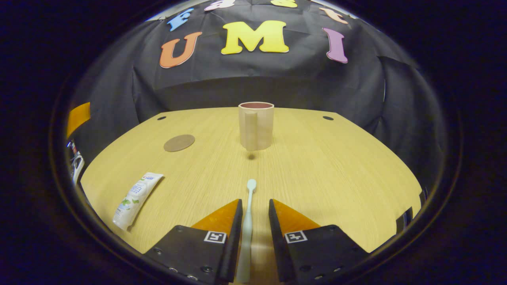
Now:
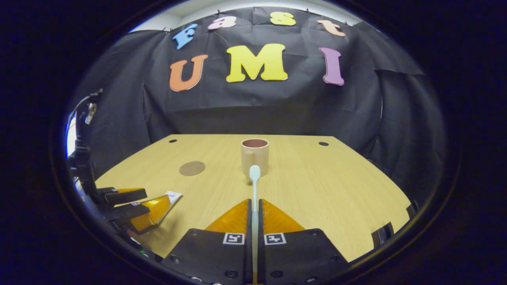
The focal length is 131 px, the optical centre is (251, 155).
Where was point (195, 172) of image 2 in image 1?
[182, 147]
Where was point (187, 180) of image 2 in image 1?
[172, 157]
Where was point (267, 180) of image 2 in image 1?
[272, 153]
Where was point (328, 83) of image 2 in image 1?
[331, 59]
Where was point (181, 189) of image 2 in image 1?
[163, 168]
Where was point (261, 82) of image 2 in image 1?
[260, 54]
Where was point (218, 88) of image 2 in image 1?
[212, 60]
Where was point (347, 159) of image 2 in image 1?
[356, 135]
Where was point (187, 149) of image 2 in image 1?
[177, 124]
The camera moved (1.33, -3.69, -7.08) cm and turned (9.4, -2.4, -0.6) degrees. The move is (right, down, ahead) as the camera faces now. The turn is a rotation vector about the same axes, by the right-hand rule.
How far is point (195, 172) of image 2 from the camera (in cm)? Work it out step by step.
In image 1: (182, 147)
Lens distortion: too large to triangulate
Estimated depth: about 37.6 cm
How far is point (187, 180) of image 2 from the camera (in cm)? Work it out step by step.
In image 1: (172, 157)
Lens distortion: too large to triangulate
Estimated depth: about 33.7 cm
